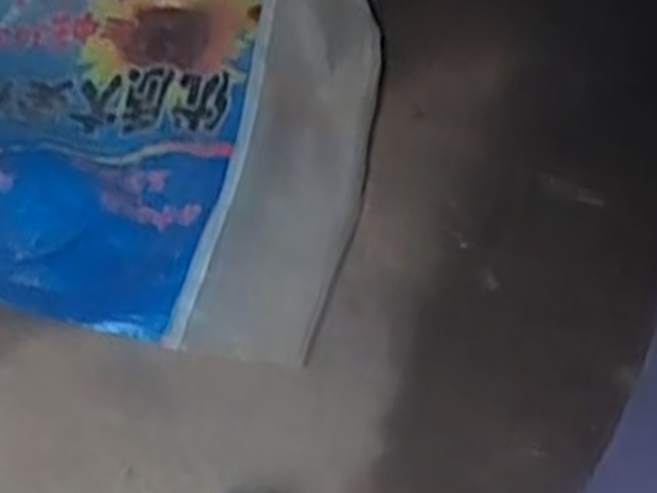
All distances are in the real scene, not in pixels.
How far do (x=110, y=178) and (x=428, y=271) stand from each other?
369 millimetres

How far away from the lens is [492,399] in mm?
1053

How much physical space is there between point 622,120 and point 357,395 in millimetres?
419

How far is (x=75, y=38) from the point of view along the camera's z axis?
141.0 centimetres

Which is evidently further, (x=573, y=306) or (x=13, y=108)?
(x=13, y=108)

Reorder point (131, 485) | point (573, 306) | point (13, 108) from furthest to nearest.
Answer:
point (13, 108), point (573, 306), point (131, 485)

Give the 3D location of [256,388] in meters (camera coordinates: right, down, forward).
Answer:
(-0.066, 0.132, 1.066)

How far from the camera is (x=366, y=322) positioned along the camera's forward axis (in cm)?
110.5

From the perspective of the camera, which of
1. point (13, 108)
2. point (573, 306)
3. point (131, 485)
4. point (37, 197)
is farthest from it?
point (13, 108)

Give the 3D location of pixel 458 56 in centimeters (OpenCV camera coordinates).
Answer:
(15.8, -23.0, 136.9)

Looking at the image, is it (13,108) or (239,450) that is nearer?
(239,450)

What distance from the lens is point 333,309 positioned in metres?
1.114

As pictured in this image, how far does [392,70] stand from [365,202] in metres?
0.213

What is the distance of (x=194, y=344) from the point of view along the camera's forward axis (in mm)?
1100

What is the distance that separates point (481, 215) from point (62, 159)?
46.8cm

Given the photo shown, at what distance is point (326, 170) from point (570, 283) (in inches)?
11.29

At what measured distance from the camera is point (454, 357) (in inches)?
42.71

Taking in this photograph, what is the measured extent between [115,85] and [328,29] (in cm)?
26.1

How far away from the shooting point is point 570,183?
1200 millimetres

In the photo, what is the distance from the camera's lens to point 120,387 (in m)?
1.077

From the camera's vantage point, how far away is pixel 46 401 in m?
1.066

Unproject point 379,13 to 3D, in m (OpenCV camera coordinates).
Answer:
(0.064, -0.295, 1.435)

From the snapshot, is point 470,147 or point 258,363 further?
point 470,147
